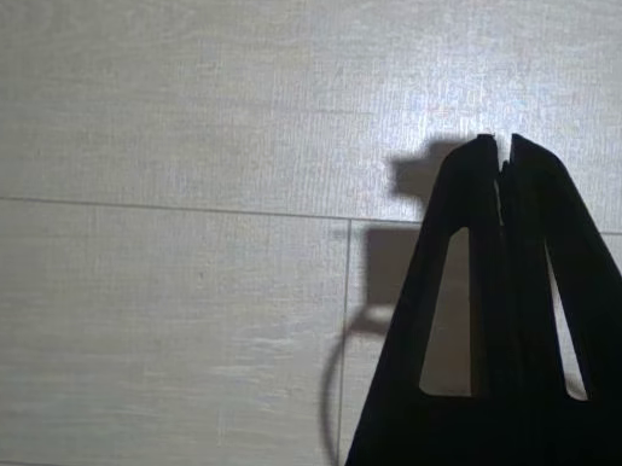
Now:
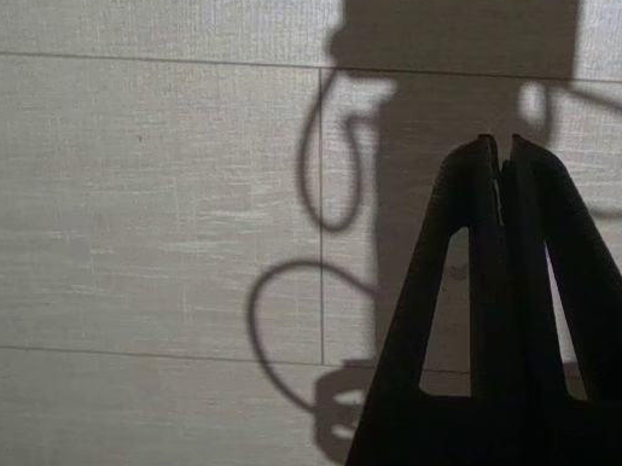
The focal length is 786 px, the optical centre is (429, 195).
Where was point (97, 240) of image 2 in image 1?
[152, 363]
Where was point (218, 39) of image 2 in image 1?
[272, 195]
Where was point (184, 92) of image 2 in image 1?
[241, 236]
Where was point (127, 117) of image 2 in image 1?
[193, 256]
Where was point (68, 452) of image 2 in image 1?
out of view
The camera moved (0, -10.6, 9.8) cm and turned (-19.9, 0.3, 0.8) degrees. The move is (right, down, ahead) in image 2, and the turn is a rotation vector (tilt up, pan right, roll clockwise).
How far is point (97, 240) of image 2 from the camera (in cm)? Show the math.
Match in image 1: (152, 363)
Lens distortion: small
With the camera's turn undone = (152, 363) rotated by (19.9, -0.3, -0.8) degrees = (152, 91)
Parallax in y = 91 - 240 = -149 px
Pixels from centre = 91 - 195 = -104 px
Depth = (focal length * move down - pixels from centre * move ahead) / parallax = (786 * (-10.6) - (-104) * 9.8) / (-149) = (-8331.6 - (-1019.2)) / (-149) = -7312.4 / (-149) = 49.1 cm
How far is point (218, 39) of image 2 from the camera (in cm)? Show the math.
Match in image 1: (272, 195)
Lens distortion: small
With the camera's turn undone = (272, 195) rotated by (19.9, -0.3, -0.8) degrees = (256, -87)
Parallax in y = -87 - 39 = -126 px
Pixels from centre = -87 - 195 = -282 px
Depth = (focal length * move down - pixels from centre * move ahead) / parallax = (786 * (-10.6) - (-282) * 9.8) / (-126) = (-8331.6 - (-2763.6)) / (-126) = -5568 / (-126) = 44.2 cm
